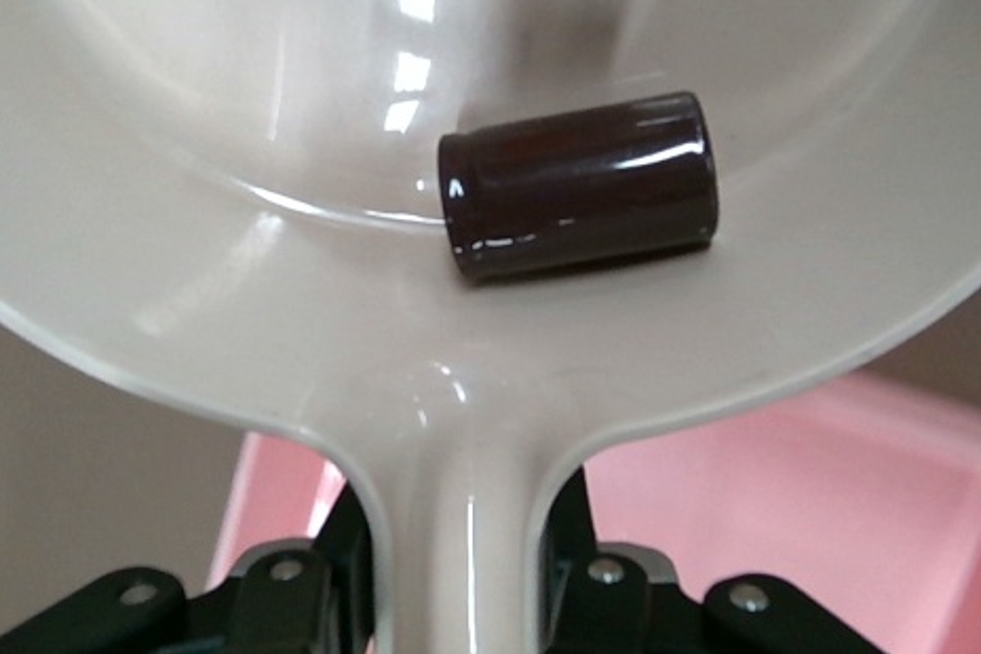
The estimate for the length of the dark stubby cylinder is 5.5 cm.
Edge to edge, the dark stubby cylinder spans 3.2 cm.
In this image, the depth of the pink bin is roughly 38.1 cm.
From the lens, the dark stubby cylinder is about 16.6 cm away.
